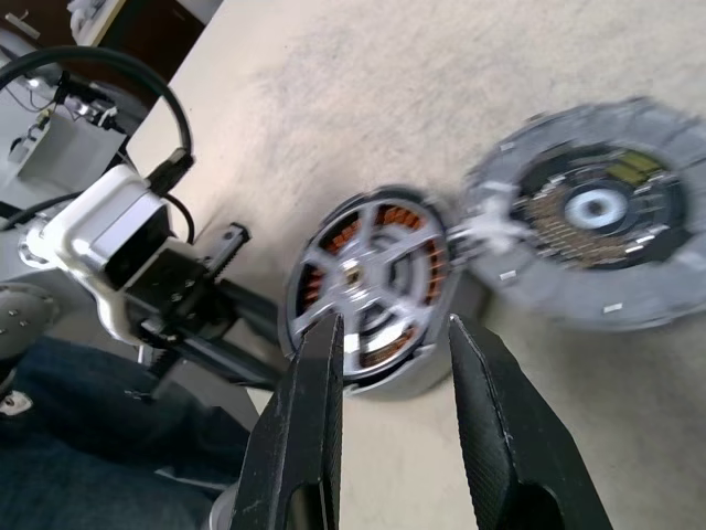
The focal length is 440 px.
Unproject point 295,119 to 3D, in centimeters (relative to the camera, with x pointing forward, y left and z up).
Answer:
(33.6, 4.0, 11.1)

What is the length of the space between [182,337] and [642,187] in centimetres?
19.0

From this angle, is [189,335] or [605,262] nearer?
[605,262]

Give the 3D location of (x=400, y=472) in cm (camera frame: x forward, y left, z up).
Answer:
(15.8, -2.0, -7.6)

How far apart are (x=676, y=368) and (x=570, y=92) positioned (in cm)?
12.0

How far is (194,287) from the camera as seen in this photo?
212 millimetres

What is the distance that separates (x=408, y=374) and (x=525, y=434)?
87 mm

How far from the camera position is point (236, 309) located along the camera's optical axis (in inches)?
8.97

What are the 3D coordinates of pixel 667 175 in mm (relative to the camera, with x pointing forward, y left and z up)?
(125, -93, 26)

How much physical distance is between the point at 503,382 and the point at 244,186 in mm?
305

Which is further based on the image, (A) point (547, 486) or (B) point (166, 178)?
(B) point (166, 178)

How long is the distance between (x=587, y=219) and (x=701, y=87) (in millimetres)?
65

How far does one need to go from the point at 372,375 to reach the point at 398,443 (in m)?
0.029

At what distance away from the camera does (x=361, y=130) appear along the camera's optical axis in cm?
27.1

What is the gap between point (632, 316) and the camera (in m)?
0.119

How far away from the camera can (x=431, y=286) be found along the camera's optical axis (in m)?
0.155

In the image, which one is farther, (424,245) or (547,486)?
(424,245)

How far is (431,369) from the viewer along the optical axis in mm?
155

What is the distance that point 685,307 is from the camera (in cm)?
11.3

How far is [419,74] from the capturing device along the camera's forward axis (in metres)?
0.256

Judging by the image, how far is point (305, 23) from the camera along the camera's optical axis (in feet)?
1.310

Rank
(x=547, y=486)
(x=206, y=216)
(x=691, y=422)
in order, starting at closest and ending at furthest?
1. (x=547, y=486)
2. (x=691, y=422)
3. (x=206, y=216)

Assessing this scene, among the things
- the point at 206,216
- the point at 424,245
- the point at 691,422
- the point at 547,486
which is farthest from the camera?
the point at 206,216
